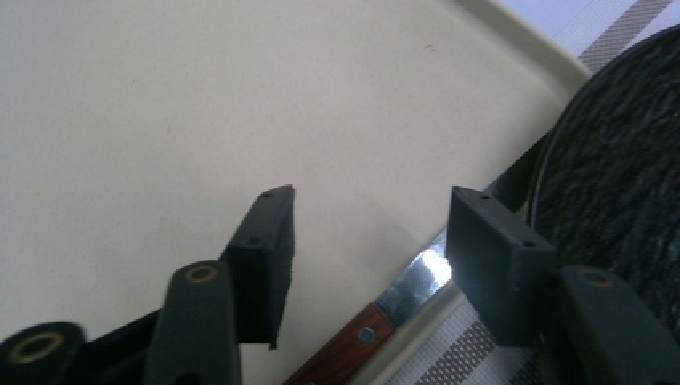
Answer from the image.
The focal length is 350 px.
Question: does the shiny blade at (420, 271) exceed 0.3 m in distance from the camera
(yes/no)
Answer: no

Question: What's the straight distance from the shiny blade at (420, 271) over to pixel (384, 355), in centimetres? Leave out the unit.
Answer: 3.2

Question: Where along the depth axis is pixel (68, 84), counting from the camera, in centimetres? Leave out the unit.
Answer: 16.8

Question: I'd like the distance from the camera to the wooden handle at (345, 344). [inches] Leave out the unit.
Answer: 4.8

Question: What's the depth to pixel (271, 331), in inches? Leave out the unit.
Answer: 2.9

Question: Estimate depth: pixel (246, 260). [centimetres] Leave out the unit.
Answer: 7.0

